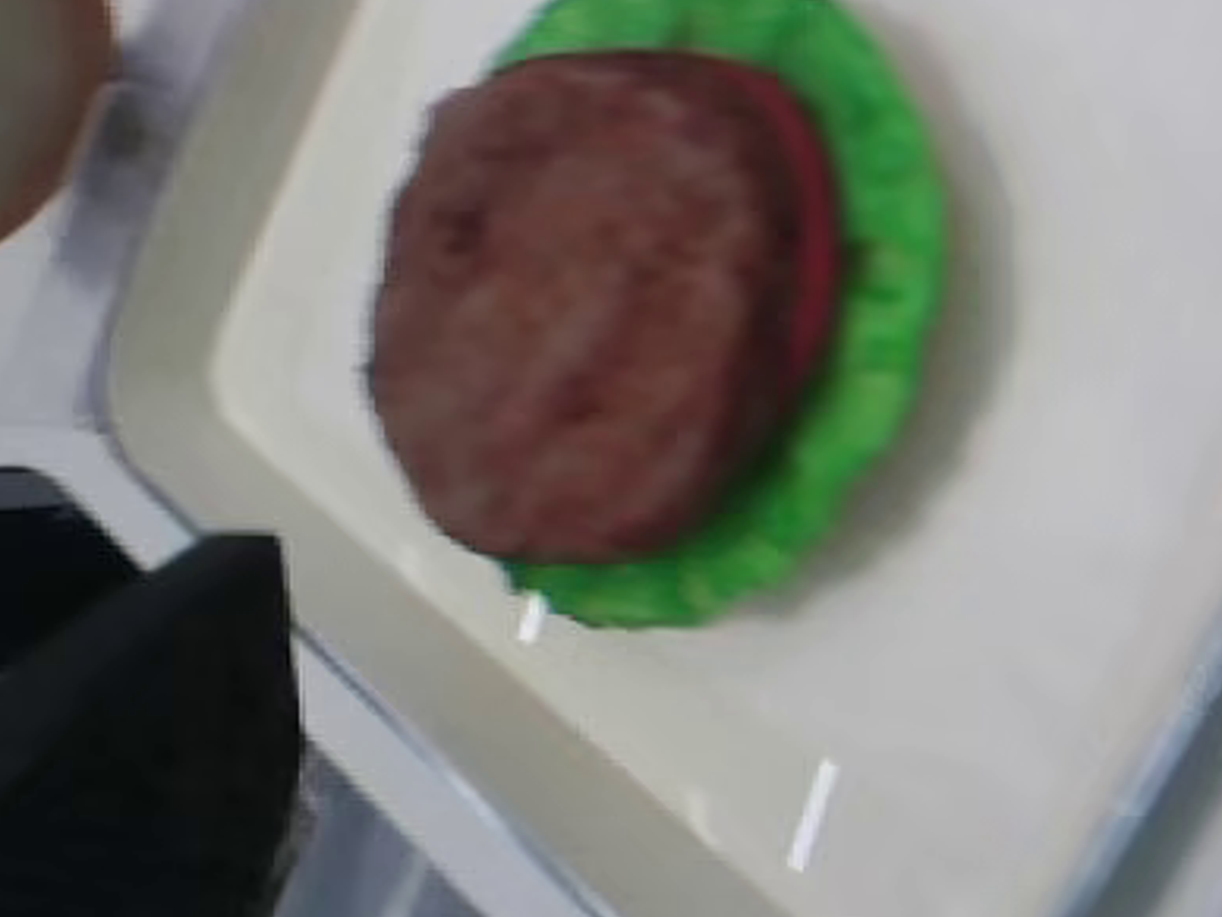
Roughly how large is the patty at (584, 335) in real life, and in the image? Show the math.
True size ≈ 8.7 cm
Opposite edges: (580, 562), (591, 55)
Apparent size = √((591 − 580)² + (562 − 55)²) = 507 px
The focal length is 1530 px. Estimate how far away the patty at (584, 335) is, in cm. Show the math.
Depth = focal length × true size / apparent size = 1530 × 8.7 / 507 = 26.3 cm
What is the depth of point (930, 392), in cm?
27.2
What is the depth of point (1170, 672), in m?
0.247
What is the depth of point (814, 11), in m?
0.261
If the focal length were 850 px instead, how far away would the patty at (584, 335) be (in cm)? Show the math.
Depth = focal length × true size / apparent size = 850 × 8.7 / 507 = 14.6 cm
